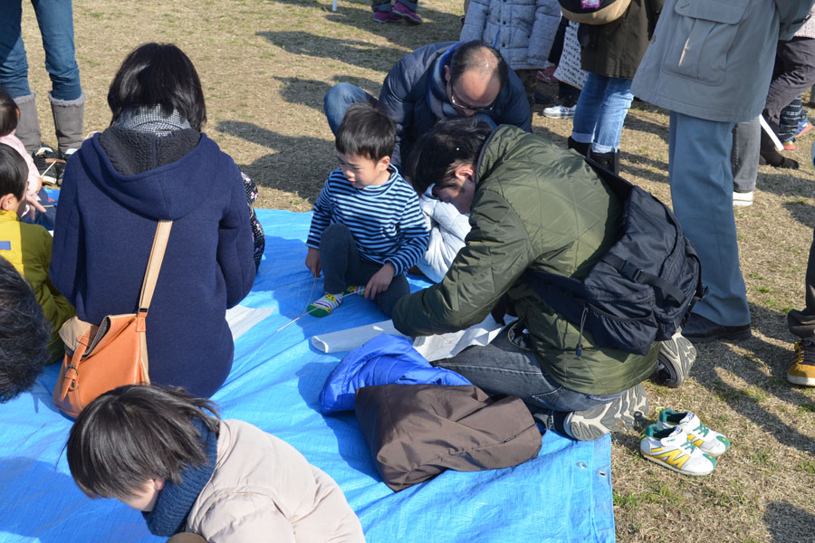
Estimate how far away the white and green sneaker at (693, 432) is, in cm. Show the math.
Edges: (661, 409), (727, 450)
Actual span across the view ≈ 29.1 cm
Apparent span = √((727 − 661)² + (450 − 409)²) = 78 px
Focal length ≈ 700 px
Depth = focal length × actual span ÷ apparent span = 700 × 29.1 ÷ 78 = 261.2 cm
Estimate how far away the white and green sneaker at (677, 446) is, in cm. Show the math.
Edges: (642, 437), (715, 468)
Actual span across the view ≈ 28.8 cm
Apparent span = √((715 − 642)² + (468 − 437)²) = 79 px
Depth = focal length × actual span ÷ apparent span = 700 × 28.8 ÷ 79 = 255.2 cm
